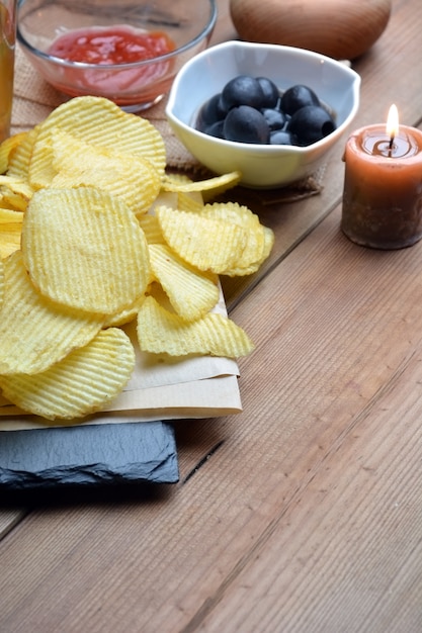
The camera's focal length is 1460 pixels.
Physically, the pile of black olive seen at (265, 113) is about 2.9in in length.
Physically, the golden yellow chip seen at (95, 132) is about 2.7in in length.
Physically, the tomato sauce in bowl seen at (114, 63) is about 3.0in in length.
